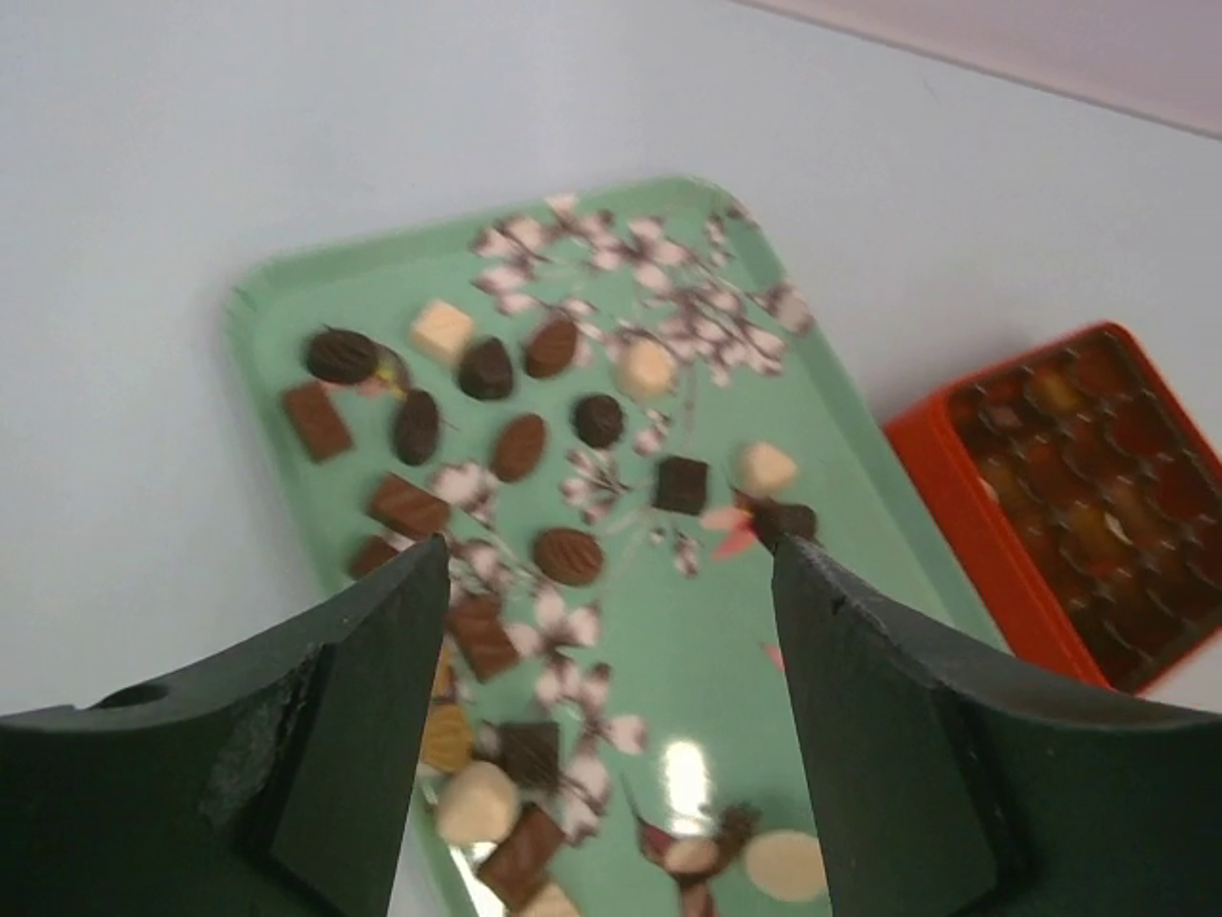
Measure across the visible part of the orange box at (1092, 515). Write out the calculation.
Real size ~ 18.1 cm
Opposite edges: (1002, 364), (1179, 661)
Apparent size = sqrt((1179 - 1002)**2 + (661 - 364)**2) = 346 px
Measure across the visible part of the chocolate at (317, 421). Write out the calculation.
Real size ~ 3.6 cm
Opposite edges: (297, 386), (335, 454)
Apparent size = sqrt((335 - 297)**2 + (454 - 386)**2) = 78 px
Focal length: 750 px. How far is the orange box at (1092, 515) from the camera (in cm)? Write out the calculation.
Distance from the camera = focal length * real size / apparent size = 750 * 18.1 / 346 = 39.2 cm
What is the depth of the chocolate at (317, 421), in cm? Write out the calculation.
Distance from the camera = focal length * real size / apparent size = 750 * 3.6 / 78 = 34.6 cm
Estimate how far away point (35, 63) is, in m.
0.373
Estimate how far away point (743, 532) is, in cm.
39.2
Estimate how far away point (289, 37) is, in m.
0.427
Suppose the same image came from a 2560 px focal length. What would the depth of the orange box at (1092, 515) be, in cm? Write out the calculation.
Distance from the camera = focal length * real size / apparent size = 2560 * 18.1 / 346 = 133.9 cm
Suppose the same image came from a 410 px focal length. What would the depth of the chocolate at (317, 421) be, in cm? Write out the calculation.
Distance from the camera = focal length * real size / apparent size = 410 * 3.6 / 78 = 18.9 cm
